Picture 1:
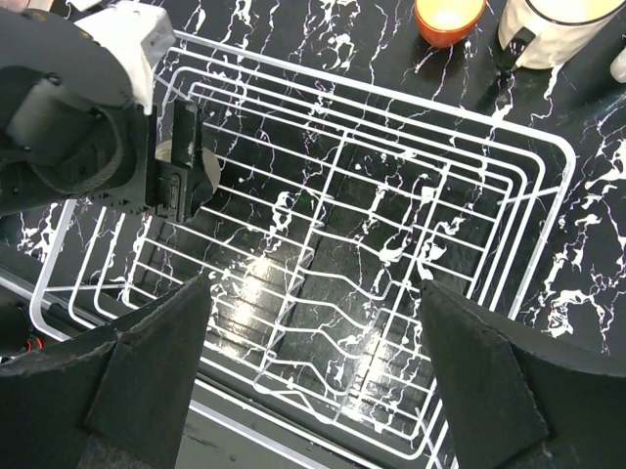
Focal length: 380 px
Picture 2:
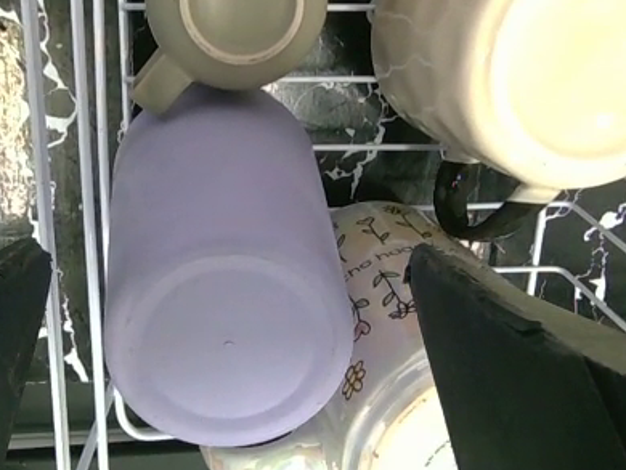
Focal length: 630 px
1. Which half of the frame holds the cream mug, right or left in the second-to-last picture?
right
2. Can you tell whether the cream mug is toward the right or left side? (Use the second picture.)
right
